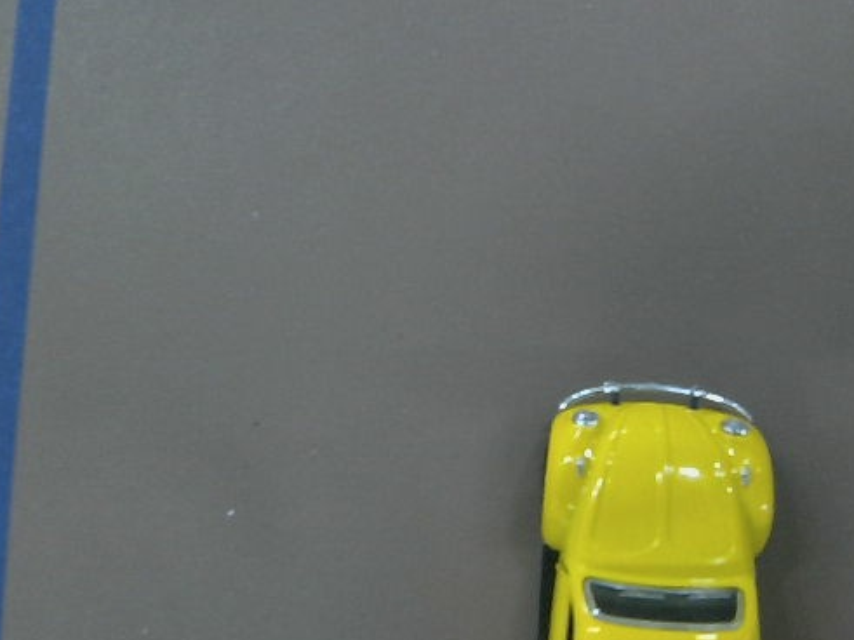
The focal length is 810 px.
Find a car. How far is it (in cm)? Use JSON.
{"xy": [660, 472], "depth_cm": 16.5}
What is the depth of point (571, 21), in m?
0.21
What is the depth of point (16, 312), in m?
0.20
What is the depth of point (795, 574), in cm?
18.8
